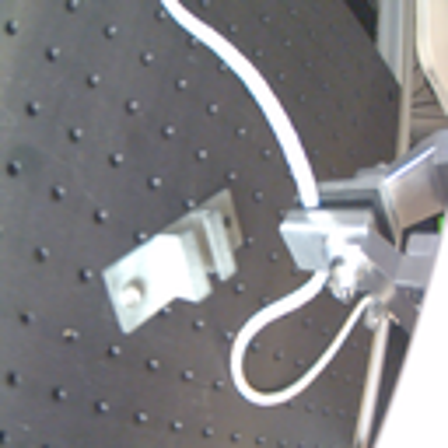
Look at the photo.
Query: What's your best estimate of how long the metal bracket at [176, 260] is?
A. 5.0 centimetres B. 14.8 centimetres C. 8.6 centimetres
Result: C
